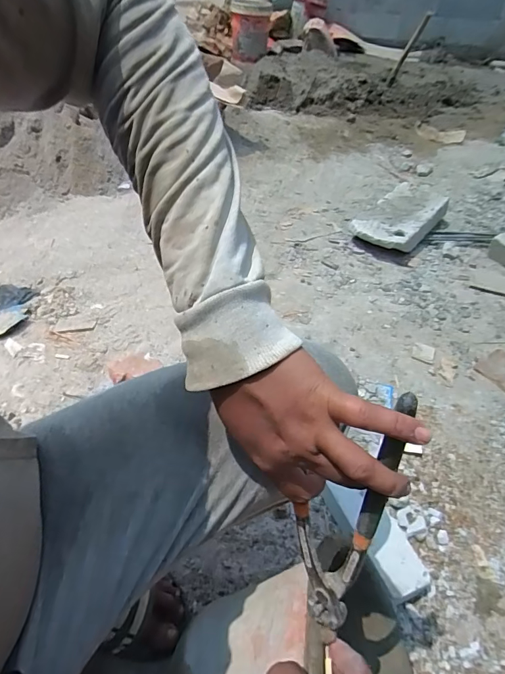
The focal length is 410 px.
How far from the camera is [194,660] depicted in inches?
16.33

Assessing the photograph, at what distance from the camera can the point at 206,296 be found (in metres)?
0.261

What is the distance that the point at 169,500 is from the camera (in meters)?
0.359

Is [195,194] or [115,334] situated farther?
[115,334]

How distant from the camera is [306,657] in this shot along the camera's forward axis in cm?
32.5

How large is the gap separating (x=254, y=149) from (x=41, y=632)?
6.133 feet

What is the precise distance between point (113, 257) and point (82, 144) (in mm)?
756

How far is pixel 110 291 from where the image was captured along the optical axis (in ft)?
3.835

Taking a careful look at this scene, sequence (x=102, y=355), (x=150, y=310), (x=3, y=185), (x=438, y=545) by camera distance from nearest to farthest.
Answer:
(x=438, y=545)
(x=102, y=355)
(x=150, y=310)
(x=3, y=185)

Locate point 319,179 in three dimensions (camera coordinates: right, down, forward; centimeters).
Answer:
(28.9, -68.2, 175.8)

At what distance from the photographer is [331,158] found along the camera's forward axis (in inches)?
75.66

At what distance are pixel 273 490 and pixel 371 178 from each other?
5.912 ft

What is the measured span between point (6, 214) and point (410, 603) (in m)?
1.713

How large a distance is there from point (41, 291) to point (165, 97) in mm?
1058

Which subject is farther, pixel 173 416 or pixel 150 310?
pixel 150 310

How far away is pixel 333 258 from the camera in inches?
52.48

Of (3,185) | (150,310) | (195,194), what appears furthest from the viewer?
(3,185)

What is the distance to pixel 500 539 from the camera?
2.285 feet

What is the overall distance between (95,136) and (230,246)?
1.763m

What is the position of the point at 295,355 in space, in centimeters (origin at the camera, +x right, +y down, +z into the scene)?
(2.9, 1.2, 27.4)

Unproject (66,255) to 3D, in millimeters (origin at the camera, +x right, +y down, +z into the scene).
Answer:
(-586, -258, 1281)

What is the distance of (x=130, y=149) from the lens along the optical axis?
277 mm
